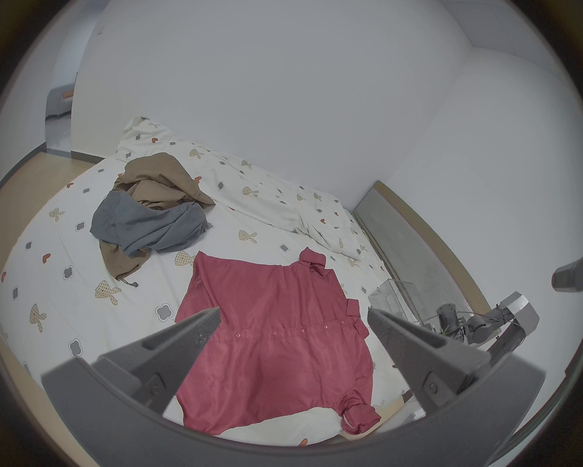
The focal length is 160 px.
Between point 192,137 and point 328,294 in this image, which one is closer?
point 328,294

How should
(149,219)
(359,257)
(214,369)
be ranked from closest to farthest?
(214,369) < (149,219) < (359,257)

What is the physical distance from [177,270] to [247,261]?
0.778 ft

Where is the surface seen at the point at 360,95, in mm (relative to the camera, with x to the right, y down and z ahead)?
(486, -979, 832)

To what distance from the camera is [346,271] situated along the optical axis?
78.7cm

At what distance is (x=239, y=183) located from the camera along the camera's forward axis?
2.549 feet

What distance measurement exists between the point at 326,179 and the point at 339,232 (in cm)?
53.7

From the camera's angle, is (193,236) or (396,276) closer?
(193,236)

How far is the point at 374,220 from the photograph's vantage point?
1309 mm

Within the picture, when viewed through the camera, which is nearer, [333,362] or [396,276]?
[333,362]

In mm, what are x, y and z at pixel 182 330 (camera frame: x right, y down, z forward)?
(-52, 45, 58)

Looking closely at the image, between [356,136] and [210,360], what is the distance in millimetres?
1467

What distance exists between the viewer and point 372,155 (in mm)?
1174

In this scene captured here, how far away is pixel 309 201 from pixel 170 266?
0.904 m

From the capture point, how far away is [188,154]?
0.736 metres

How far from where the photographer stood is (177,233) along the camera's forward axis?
0.411 meters

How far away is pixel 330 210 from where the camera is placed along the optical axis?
115.1 cm

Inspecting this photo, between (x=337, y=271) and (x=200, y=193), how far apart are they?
0.694 m

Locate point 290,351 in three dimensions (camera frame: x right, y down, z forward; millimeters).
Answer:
(-4, 331, 382)

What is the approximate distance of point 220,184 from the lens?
2.463 feet

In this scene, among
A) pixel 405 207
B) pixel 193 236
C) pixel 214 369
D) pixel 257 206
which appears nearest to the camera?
pixel 214 369

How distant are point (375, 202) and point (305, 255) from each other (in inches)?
41.64

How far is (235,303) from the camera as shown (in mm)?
419
